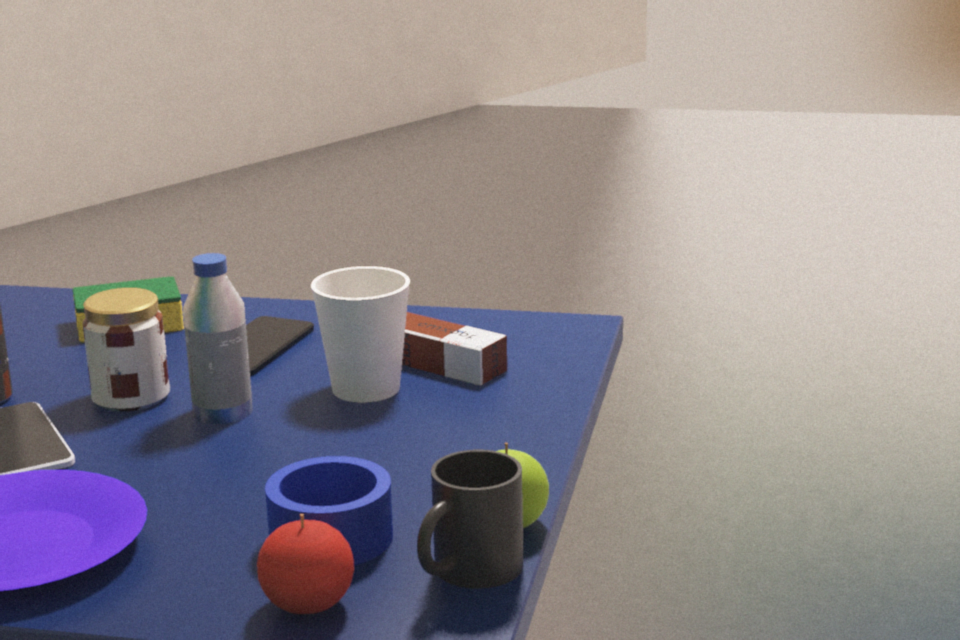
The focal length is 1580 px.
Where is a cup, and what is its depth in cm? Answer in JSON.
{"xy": [362, 330], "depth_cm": 145.5}
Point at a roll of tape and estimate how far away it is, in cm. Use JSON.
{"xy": [332, 488], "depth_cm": 127.0}
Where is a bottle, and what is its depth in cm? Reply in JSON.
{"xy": [216, 345], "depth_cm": 142.4}
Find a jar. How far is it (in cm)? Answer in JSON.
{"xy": [125, 349], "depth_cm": 145.6}
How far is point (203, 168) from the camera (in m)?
4.971
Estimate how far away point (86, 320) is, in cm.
147.2
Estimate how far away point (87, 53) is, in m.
4.571
